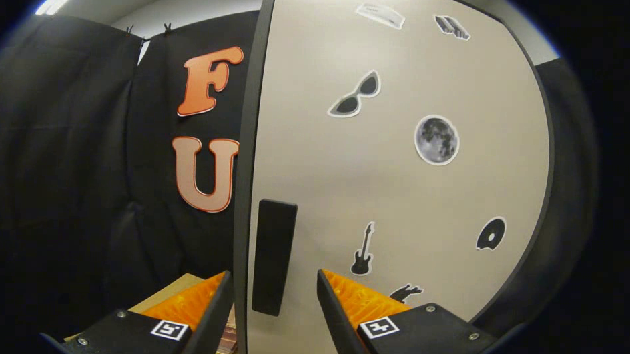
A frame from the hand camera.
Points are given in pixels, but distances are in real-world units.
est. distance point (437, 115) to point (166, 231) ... 845 mm.
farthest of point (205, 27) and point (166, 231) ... Point (166, 231).
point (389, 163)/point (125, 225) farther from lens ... Point (125, 225).
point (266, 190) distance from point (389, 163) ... 122 mm.
